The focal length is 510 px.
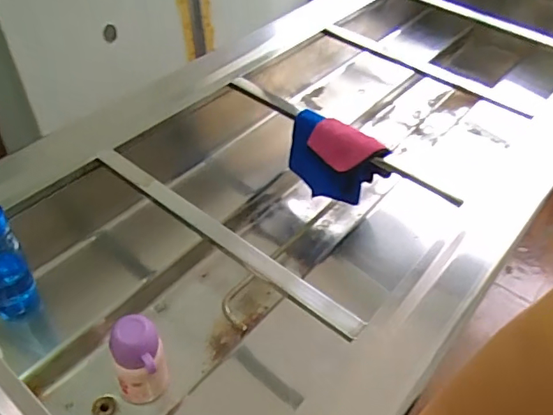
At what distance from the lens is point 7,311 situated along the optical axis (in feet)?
2.566

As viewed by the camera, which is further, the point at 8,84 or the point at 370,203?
the point at 8,84

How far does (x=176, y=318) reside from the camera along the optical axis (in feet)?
3.175

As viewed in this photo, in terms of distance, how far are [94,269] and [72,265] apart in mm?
43

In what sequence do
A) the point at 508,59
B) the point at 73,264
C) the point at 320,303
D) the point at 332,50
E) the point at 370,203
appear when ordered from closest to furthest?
the point at 320,303 < the point at 73,264 < the point at 370,203 < the point at 332,50 < the point at 508,59

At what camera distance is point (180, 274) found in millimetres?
957

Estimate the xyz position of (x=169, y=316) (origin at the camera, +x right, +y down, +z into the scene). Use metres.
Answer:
(-0.205, 0.210, 0.966)

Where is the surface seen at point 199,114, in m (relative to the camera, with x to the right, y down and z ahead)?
(-0.162, -0.197, 1.068)

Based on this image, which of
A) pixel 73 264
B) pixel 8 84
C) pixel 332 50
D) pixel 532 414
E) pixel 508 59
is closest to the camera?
pixel 532 414

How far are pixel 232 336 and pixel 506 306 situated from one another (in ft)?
4.249

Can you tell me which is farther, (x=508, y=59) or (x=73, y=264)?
(x=508, y=59)

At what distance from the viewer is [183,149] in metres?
1.125

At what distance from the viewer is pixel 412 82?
1512mm

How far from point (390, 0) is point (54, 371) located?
1295 millimetres

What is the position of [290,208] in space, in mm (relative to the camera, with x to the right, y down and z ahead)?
(31, 2, 1132)

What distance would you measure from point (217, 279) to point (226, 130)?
37.5cm

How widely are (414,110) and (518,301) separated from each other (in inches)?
33.55

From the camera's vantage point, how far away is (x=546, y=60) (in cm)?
164.3

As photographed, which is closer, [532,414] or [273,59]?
[532,414]

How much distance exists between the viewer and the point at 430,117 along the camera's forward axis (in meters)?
1.473

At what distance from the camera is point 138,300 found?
0.885m

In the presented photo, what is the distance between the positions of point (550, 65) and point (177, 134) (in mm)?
1197

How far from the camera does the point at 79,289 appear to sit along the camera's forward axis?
1031 millimetres
